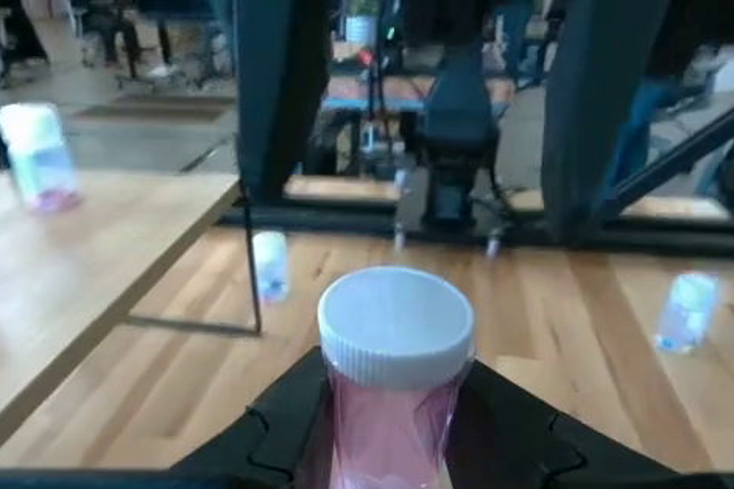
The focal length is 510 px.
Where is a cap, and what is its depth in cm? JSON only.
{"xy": [395, 316], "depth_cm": 8.8}
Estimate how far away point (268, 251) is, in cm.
47.2
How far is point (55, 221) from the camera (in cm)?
31.8
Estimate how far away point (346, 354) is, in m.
0.08
